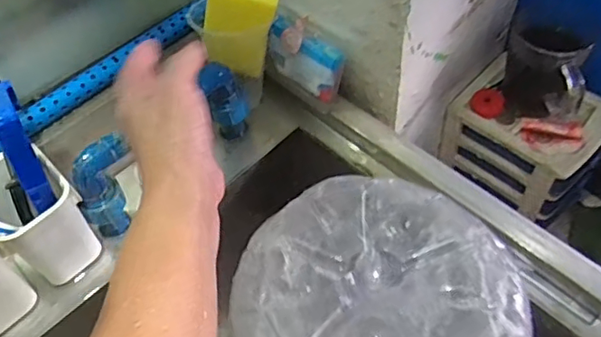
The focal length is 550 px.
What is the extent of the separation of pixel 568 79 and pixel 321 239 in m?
0.39

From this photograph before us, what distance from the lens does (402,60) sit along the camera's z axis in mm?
540

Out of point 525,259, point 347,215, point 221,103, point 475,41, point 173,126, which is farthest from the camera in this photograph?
point 475,41

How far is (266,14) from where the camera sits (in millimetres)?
564

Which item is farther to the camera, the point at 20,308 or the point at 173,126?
the point at 20,308

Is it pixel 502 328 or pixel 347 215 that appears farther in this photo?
pixel 347 215

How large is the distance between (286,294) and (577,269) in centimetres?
27.7

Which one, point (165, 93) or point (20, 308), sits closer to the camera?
point (165, 93)

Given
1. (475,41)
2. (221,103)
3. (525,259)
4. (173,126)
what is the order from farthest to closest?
1. (475,41)
2. (221,103)
3. (525,259)
4. (173,126)

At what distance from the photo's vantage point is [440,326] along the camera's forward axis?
0.33 meters

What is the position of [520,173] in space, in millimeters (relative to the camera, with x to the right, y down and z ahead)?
(278, 5, 719)

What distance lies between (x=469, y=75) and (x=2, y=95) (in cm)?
56.1

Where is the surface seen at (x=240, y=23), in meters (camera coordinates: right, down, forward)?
(-0.063, -0.152, 0.565)

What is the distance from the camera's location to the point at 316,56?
57.4 centimetres

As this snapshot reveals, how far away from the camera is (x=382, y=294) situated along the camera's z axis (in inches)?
14.13

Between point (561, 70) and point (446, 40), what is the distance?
0.431 ft

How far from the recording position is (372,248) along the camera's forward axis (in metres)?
0.38

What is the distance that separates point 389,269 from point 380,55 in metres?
0.26

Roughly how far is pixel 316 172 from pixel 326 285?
33.6 centimetres

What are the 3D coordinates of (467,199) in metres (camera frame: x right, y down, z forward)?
(0.159, 0.028, 0.541)

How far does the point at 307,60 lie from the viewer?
58.8cm

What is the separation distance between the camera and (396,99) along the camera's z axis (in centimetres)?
59.0

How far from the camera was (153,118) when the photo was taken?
325 mm
